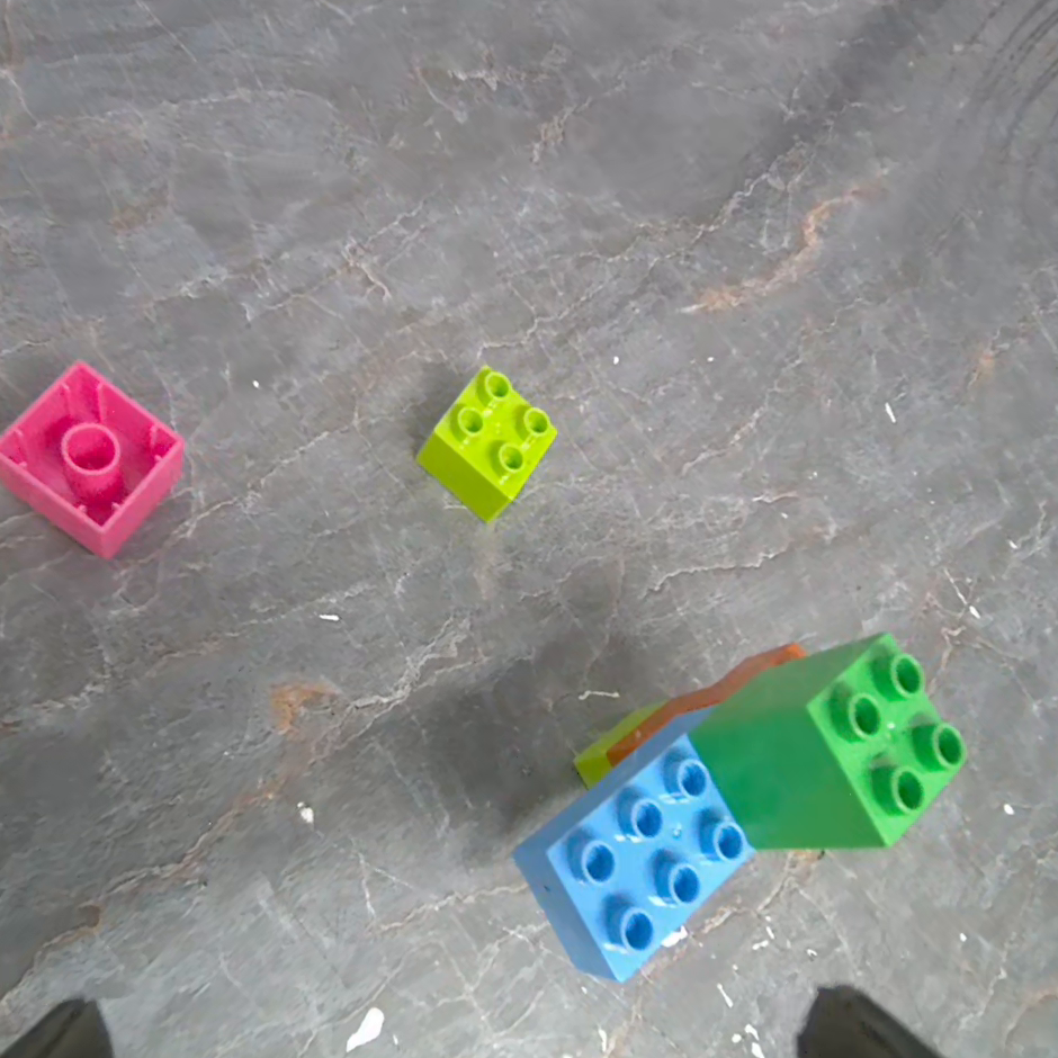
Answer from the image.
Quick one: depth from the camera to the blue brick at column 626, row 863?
Around 17.2 cm.
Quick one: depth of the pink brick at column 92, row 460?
Around 19.7 cm.
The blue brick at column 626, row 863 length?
close to 5.0 cm
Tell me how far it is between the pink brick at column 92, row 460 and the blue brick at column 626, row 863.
16.3 cm or so.
